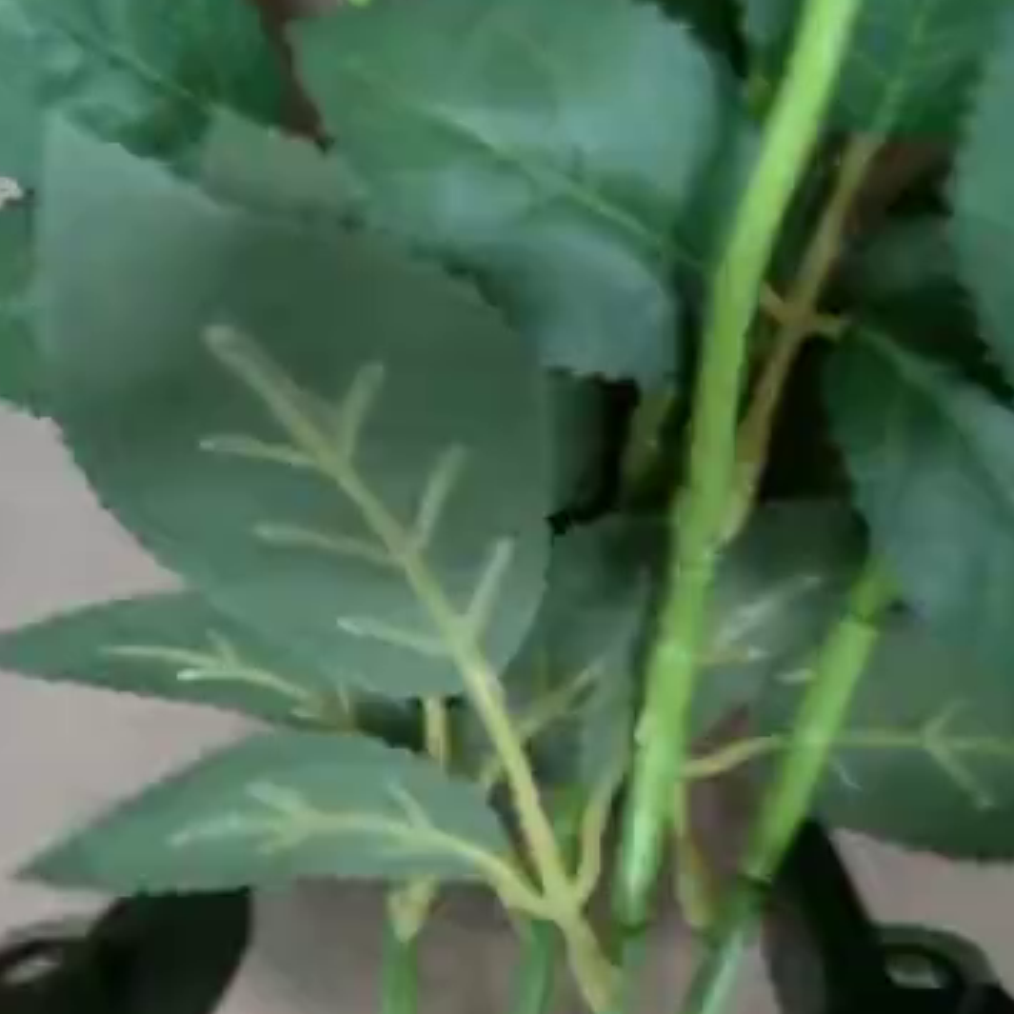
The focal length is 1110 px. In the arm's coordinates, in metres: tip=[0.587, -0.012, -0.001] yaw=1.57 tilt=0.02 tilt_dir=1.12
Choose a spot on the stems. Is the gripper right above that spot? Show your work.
Stems: pixel (664, 744)
Spot straight below the gripper: (512, 837)
Gap right in the picture ≈ 0.019 m
Gap up in the picture ≈ 0.027 m
Picture right, in the arm's axes = (cos(yaw), sin(yaw)) = (cos(1.57), sin(1.57)) = (0.001, 1.000)
Picture up, in the arm's axes = (-sin(yaw), cos(yaw)) = (-1.000, 0.001)
Move = gap right × picture right + gap up × picture up = 0.019 × (0.001, 1.000) + 0.027 × (-1.000, 0.001) = (-0.027, 0.019) m
New position = tip + move = (0.587, -0.012) + (-0.027, 0.019) = (0.560, 0.007) m
Distance to move = √((-0.027)² + 0.019²) = 0.033 m
Lined up (within 0.02 m)? 0.033 ≥ 0.02, so no
